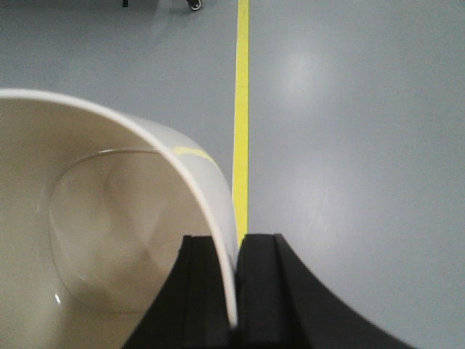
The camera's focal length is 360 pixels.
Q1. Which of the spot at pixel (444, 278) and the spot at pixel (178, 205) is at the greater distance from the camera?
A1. The spot at pixel (444, 278)

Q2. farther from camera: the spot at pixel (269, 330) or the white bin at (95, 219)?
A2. The white bin at (95, 219)

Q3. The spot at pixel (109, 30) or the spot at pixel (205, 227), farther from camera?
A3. The spot at pixel (109, 30)

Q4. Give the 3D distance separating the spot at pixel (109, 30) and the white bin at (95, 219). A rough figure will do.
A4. About 61 inches

